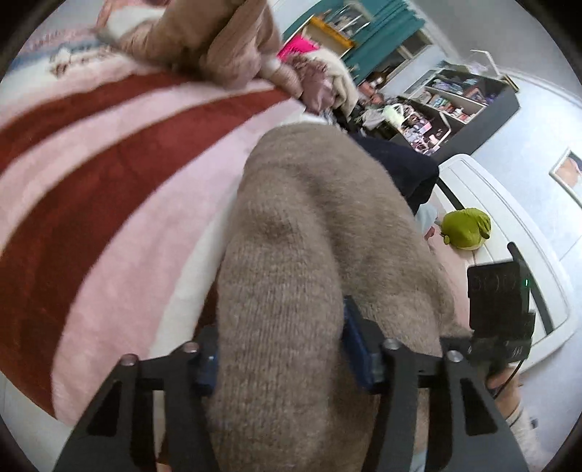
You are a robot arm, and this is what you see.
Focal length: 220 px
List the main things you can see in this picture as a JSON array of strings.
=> ["fuzzy taupe item", "striped bedding", "brown soft item", "dark cloth", "lime-green rounded object", "dark shelf or box holding small items", "black gripper jaws"]
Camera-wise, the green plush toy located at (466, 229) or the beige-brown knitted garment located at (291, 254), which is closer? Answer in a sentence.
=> Checking the green plush toy located at (466, 229) against the beige-brown knitted garment located at (291, 254), the one with less depth is the beige-brown knitted garment.
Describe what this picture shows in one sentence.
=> A black gripper reaches toward a fuzzy taupe item lying on striped bedding, with other soft things and a cluttered area in the background.
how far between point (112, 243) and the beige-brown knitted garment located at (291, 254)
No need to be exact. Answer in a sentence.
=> The Euclidean distance from point (112, 243) to the beige-brown knitted garment located at (291, 254) measures 11 cm.
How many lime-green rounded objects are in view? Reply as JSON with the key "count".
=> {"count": 1}
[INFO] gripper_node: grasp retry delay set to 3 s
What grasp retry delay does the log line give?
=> 3 s
